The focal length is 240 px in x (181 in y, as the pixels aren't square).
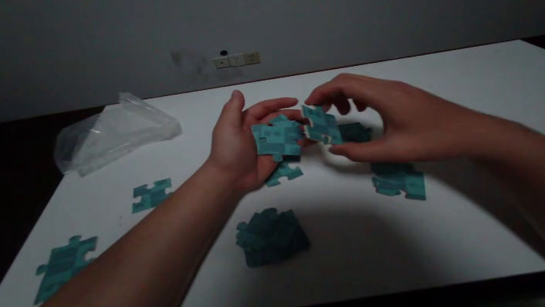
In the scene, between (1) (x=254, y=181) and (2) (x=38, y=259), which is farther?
(2) (x=38, y=259)

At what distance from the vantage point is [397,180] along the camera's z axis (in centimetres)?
30.4

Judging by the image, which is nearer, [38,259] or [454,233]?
[454,233]

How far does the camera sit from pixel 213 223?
0.886ft

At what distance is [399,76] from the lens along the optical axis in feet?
1.578

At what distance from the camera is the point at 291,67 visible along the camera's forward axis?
127.4 cm

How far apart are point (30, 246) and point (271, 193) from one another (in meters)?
0.309

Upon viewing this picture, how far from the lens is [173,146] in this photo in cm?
39.6

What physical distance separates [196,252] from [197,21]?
1263 mm

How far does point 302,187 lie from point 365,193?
0.245 feet

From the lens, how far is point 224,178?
0.252 metres

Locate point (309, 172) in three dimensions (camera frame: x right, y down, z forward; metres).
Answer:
(0.048, 0.032, 0.328)

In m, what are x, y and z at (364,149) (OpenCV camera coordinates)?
(0.081, -0.005, 0.215)

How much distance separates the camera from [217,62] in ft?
3.924

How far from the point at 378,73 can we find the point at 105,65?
1231 millimetres

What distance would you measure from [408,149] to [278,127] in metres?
0.142

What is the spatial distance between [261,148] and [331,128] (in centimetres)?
9.1

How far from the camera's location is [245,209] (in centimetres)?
30.5

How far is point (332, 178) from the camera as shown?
1.049 ft

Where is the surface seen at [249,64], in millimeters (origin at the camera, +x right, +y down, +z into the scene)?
(-128, -644, 1224)
